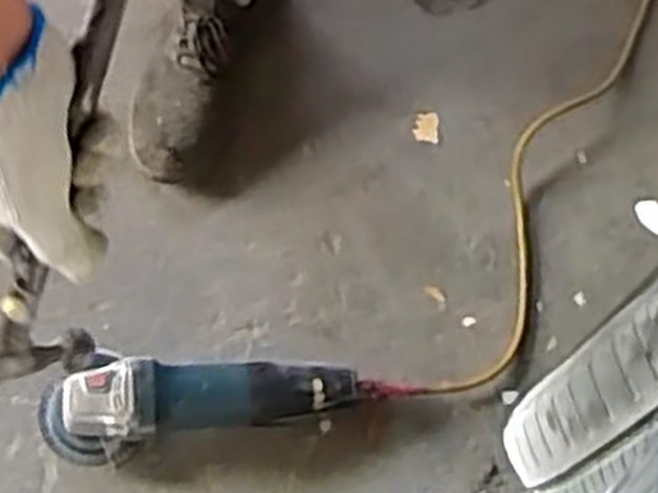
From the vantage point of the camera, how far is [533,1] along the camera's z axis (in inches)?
41.42

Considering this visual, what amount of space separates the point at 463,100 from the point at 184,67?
0.281m

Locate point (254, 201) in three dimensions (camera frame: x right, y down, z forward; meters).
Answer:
(-0.073, -0.045, 0.990)

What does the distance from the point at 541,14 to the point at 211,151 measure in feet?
1.229

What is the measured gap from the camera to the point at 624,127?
3.313 feet

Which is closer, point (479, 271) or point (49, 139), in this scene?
point (49, 139)

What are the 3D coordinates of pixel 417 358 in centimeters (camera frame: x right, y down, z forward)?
(8.3, 10.5, 95.0)

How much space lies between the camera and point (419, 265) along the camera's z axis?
38.04 inches

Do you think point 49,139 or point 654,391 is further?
point 654,391

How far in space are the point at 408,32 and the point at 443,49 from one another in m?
0.042

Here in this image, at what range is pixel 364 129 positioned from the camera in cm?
101.3

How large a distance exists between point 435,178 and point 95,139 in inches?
22.05

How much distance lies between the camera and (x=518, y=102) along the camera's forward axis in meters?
1.015

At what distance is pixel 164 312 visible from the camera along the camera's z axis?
3.161ft

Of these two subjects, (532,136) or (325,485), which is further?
(532,136)

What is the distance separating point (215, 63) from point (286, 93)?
0.282ft

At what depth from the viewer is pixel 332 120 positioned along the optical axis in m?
1.014

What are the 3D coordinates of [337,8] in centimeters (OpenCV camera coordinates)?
(1.0, -25.0, 105.1)

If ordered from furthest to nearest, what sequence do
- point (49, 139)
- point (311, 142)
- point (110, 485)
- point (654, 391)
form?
point (311, 142)
point (110, 485)
point (654, 391)
point (49, 139)

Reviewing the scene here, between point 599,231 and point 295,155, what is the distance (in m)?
0.307

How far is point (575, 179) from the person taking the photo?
3.253 ft

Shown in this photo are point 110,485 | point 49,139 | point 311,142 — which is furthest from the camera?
point 311,142

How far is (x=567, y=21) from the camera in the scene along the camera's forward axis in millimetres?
1046
